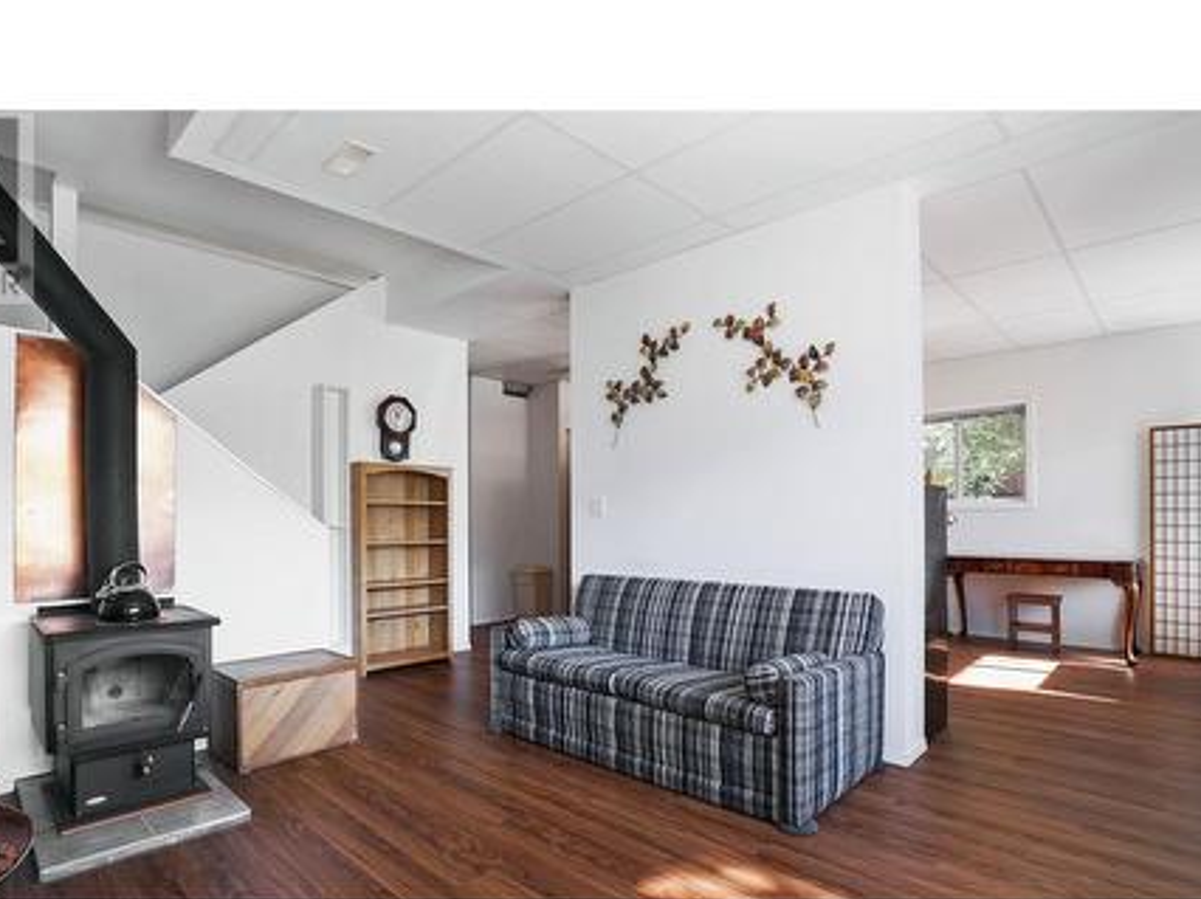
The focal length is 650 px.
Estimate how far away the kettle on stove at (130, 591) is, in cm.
265.3
